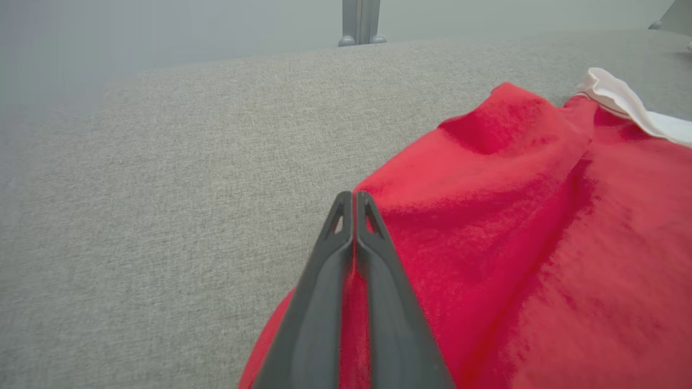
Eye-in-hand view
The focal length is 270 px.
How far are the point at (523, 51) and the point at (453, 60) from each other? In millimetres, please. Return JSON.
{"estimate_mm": 96}

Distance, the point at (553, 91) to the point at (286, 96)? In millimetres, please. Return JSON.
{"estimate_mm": 242}

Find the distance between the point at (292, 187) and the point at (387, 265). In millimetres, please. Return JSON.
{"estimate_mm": 109}

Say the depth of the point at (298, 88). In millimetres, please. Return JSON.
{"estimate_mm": 235}

